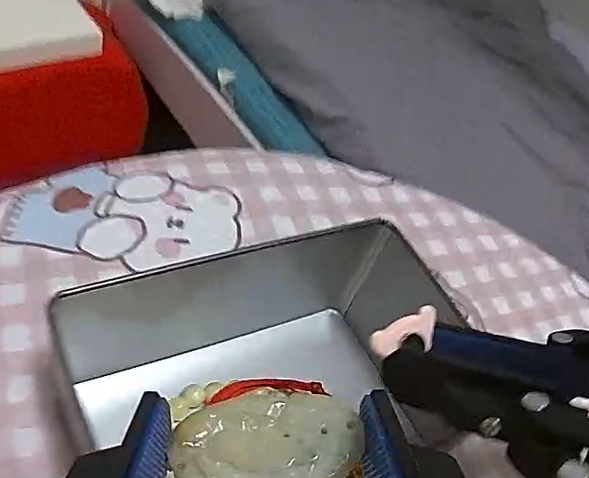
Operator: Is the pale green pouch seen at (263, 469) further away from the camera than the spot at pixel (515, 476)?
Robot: no
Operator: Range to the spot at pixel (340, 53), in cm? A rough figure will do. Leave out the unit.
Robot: 93
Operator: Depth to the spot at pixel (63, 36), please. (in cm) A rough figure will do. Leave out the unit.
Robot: 96
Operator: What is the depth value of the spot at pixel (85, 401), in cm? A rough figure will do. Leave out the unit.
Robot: 20
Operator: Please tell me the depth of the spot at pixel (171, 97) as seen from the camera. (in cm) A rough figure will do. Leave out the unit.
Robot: 107
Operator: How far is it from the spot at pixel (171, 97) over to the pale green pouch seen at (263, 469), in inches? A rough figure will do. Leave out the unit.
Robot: 41
